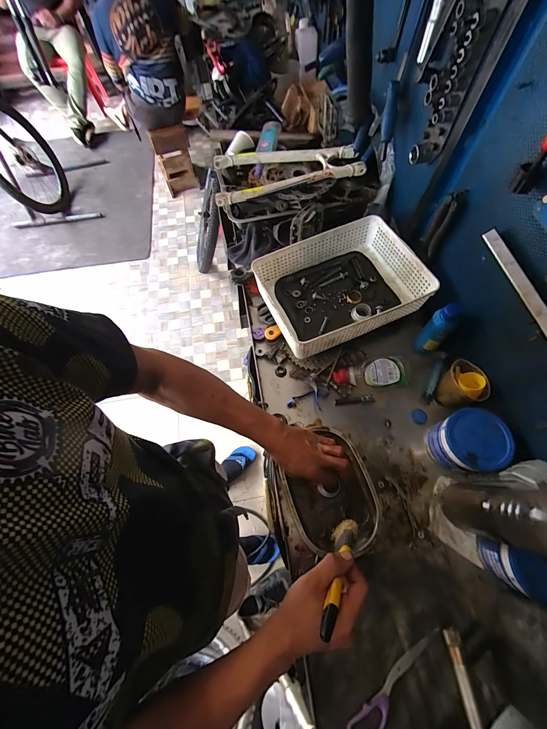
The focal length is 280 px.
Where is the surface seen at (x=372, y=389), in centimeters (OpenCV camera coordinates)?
(21.5, 5.4, 61.3)

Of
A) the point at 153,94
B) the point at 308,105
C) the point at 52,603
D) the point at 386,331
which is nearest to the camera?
the point at 52,603

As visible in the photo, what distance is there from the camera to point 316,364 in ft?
2.05

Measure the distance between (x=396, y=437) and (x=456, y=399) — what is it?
13.5 centimetres

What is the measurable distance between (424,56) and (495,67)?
6.97 inches

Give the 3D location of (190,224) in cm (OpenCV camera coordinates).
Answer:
(-59.5, -99.8, 202.2)

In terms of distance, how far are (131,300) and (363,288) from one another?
1.60 m

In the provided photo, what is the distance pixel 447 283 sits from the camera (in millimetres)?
591

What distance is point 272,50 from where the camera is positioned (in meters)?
0.98

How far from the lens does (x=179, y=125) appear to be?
1.88m

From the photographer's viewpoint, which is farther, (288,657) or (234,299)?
(234,299)

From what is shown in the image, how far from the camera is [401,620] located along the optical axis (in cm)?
45.4

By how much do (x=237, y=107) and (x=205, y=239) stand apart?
84.6cm

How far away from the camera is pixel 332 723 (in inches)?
15.97

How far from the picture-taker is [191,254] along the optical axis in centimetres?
193.0

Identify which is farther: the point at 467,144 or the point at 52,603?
the point at 467,144

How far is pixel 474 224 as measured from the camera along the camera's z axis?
518 mm

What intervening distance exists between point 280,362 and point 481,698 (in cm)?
62.4

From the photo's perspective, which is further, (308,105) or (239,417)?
(308,105)

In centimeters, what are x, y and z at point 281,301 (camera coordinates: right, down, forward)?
(1.9, -15.2, 68.6)

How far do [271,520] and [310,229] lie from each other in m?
0.79

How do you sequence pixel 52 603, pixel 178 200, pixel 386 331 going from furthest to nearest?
pixel 178 200, pixel 386 331, pixel 52 603

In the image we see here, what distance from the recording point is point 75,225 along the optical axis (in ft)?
6.65
